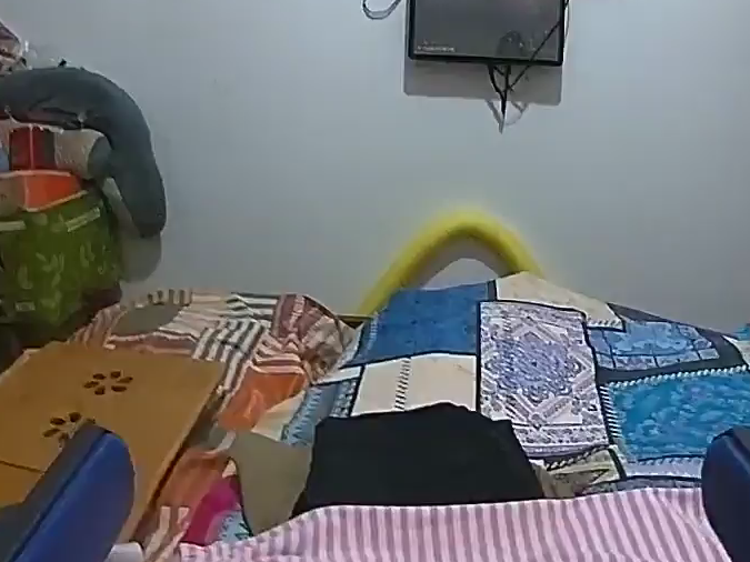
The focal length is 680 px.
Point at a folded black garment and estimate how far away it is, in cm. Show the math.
Position in the image: (413, 463)
Edge pixels: (310, 462), (523, 450)
Size in the image = √((523 - 310)² + (462 - 450)²) = 213 px
Physical size ≈ 22.7 cm
Distance from the camera = focal length × physical size / size in the image = 680 × 22.7 / 213 = 72.5 cm
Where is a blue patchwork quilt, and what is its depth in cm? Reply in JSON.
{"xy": [647, 391], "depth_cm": 88.9}
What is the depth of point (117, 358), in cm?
104.2
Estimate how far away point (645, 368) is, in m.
0.945
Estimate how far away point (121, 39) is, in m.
1.827
